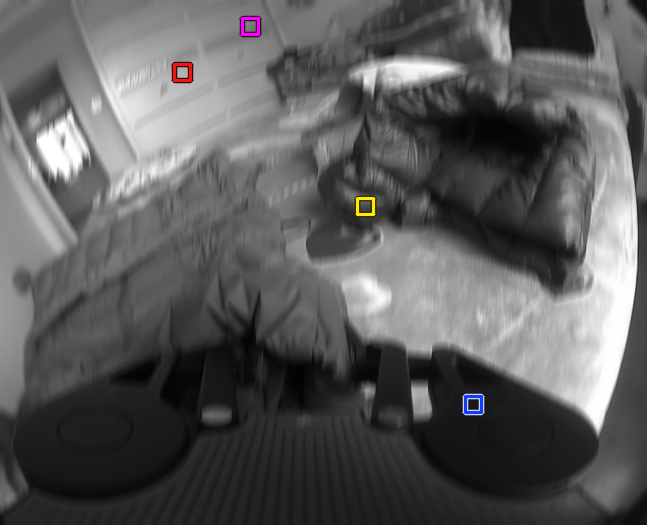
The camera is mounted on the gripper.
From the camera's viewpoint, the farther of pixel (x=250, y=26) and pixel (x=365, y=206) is pixel (x=250, y=26).
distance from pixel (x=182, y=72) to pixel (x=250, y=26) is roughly 0.73 m
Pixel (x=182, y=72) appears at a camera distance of 1.83 m.
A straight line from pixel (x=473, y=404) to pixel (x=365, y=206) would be 0.26 m long.
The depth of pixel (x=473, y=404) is 0.06 m.
